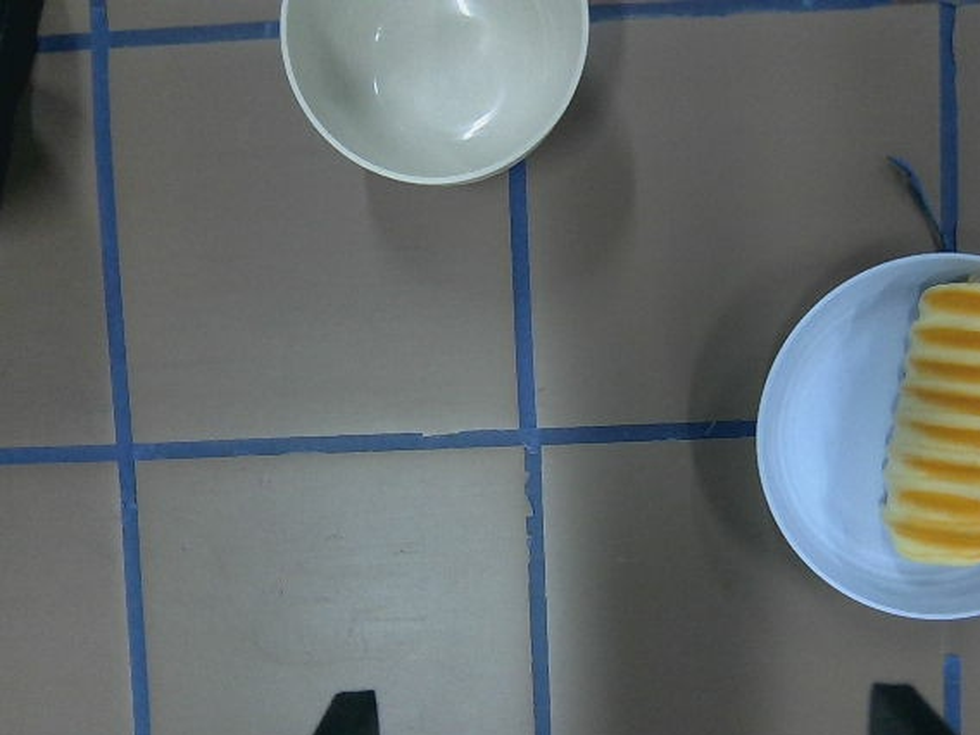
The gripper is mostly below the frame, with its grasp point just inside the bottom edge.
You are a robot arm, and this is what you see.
**Question:** Would you say the bread is less than 160 millimetres from the gripper's fingertips? Write 1 for yes and 0 for no.
**Answer:** 0

**Question:** How do I reposition the tool tip sideways and up or down so it's aimed at the plate near x=830, y=392? Measure in mm. Reply in plain English.
**Answer:** Shift 142 millimetres right and 38 millimetres up.

